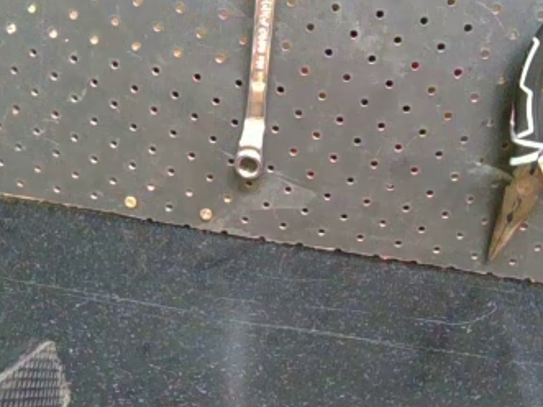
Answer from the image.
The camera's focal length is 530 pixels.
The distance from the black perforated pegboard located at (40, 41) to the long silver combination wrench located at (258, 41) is 13.8cm.
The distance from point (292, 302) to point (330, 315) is 2.4cm.
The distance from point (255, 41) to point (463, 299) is 20.5cm.
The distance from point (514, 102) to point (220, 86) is 17.8cm.
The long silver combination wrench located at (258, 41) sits 30.8cm from the camera.
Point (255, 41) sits 30.8cm from the camera.
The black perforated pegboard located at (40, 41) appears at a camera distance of 33.3cm.
